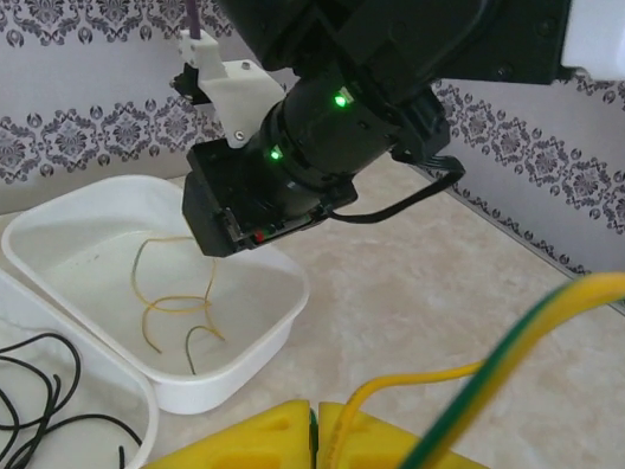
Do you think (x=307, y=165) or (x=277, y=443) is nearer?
(x=277, y=443)

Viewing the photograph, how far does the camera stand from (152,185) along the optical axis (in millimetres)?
470

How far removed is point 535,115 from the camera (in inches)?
25.08

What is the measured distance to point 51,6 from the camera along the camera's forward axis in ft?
1.387

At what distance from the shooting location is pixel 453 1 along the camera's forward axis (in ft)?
0.491

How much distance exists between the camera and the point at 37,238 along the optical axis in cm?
40.9

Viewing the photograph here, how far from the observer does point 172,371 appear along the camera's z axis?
1.216 ft

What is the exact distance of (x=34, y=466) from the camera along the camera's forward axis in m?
0.296

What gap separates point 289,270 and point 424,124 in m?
0.228

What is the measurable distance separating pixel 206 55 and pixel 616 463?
0.440 meters

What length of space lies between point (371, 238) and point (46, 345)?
35.5 cm

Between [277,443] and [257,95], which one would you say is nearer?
[277,443]

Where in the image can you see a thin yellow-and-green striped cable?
(496,372)

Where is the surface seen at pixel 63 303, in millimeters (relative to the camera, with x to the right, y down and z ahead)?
(-178, 49, 328)

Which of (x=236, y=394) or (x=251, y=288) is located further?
(x=251, y=288)

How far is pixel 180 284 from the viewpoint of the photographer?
0.447 meters

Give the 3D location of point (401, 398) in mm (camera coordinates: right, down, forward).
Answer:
(76, 139, 388)

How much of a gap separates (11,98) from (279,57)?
13.70 inches
